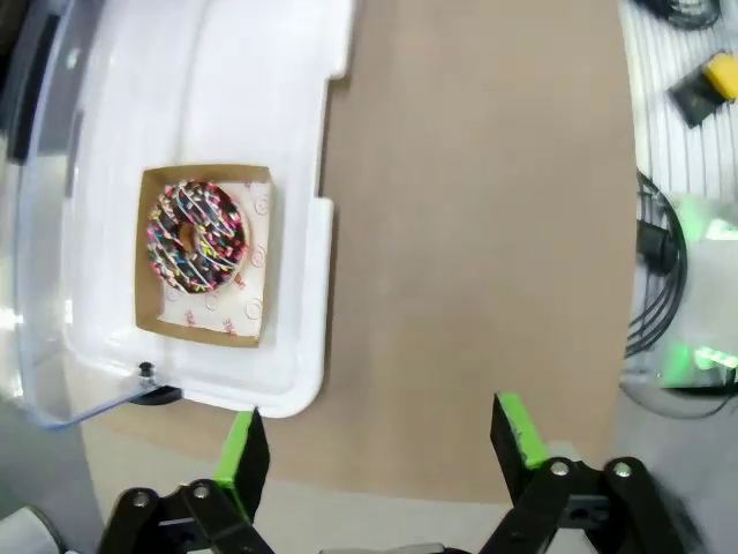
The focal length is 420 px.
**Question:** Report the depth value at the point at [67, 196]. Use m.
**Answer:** ~0.362 meters

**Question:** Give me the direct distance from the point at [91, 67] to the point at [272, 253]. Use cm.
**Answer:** ~32.3 centimeters

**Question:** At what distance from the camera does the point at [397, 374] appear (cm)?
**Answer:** ~33.5 centimeters

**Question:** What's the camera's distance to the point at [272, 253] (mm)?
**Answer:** ~337 millimeters

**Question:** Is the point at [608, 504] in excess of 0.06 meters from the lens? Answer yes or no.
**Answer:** Yes

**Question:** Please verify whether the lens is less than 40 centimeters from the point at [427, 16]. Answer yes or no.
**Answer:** Yes

